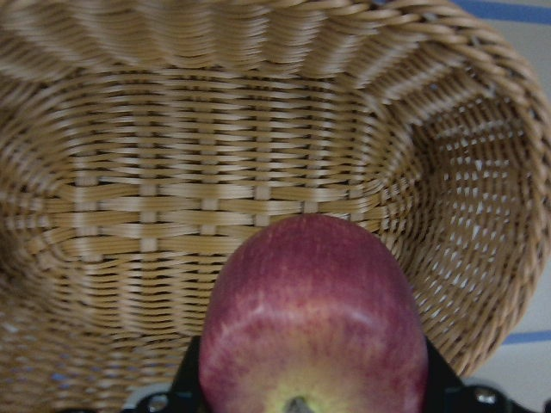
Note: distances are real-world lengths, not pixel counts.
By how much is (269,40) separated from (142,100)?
2.99 inches

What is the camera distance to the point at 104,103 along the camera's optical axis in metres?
0.212

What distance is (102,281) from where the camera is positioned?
24.1cm

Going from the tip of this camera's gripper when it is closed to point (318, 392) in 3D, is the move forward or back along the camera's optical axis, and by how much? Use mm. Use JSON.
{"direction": "back", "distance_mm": 46}

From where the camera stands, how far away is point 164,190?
0.753 ft

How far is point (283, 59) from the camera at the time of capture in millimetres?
205

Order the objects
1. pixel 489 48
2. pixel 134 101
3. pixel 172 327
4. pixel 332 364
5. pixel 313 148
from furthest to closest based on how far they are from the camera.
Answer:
pixel 172 327, pixel 313 148, pixel 134 101, pixel 489 48, pixel 332 364

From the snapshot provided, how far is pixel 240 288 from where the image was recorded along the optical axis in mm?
119

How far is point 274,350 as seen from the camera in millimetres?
113

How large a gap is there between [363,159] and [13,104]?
0.194 metres

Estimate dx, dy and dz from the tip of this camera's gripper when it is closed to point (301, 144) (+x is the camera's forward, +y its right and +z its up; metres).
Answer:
(0.072, 0.001, 0.095)

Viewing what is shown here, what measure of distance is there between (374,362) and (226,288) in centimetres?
4.8

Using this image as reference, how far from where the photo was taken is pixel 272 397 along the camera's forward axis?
11.4 centimetres

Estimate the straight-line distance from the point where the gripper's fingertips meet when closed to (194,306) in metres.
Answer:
0.116

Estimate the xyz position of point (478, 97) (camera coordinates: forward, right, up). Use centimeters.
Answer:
(20.2, 10.0, 5.4)

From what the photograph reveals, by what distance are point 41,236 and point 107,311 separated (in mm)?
60

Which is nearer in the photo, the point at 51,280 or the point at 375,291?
the point at 375,291

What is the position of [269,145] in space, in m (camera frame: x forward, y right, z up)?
(0.228, -0.006, 0.033)

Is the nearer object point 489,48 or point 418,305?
point 489,48

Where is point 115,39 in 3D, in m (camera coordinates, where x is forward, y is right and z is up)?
(0.186, -0.077, 0.077)

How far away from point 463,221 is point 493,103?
0.244 feet

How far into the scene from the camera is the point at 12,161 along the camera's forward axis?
0.213m

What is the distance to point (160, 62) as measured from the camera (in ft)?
0.674

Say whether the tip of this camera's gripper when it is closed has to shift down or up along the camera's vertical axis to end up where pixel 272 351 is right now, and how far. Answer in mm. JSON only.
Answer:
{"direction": "up", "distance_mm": 18}

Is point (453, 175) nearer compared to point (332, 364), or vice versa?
point (332, 364)

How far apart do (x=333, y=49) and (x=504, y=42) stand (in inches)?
3.03

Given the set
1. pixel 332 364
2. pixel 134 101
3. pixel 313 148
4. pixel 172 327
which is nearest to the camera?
pixel 332 364
